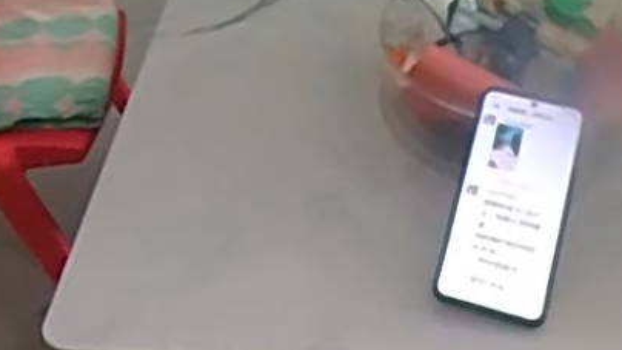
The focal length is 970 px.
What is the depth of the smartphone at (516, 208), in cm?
69.6
